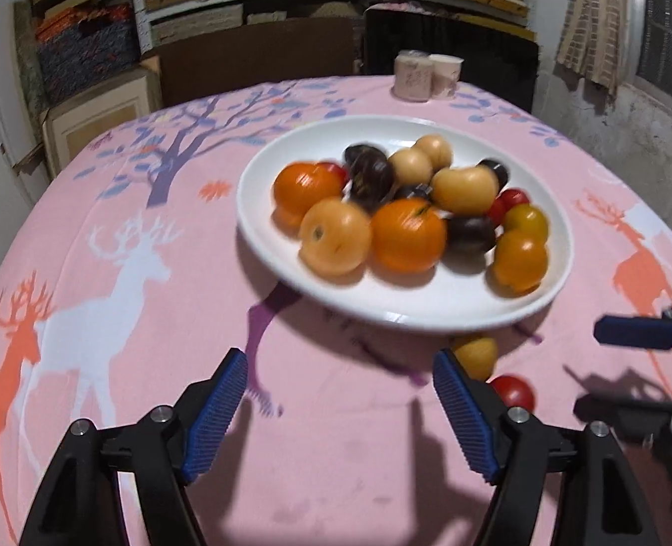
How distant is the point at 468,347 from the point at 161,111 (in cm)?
65.4

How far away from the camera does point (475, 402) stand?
0.079 m

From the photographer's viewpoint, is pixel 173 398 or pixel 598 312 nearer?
pixel 173 398

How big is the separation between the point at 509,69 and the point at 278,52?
1151 millimetres

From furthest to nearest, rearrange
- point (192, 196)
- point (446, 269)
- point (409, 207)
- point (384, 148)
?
point (384, 148)
point (192, 196)
point (446, 269)
point (409, 207)

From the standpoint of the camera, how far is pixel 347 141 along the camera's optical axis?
11.38 inches

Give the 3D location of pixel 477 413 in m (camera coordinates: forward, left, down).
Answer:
(0.075, -0.041, 0.040)

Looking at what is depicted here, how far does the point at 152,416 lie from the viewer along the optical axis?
2.72 inches

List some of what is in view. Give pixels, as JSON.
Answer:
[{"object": "plate", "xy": [274, 246]}]

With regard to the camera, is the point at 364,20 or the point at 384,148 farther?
the point at 364,20

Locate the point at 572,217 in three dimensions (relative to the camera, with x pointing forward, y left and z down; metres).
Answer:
(0.248, -0.248, -0.059)

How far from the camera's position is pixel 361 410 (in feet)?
0.452

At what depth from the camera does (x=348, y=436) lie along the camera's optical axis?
129 mm

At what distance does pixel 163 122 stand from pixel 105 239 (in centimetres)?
32.7

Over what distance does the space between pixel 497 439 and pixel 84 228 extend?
0.354m

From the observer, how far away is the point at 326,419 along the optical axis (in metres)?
0.135

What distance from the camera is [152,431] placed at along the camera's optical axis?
64mm

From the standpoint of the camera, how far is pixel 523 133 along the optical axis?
0.390 metres
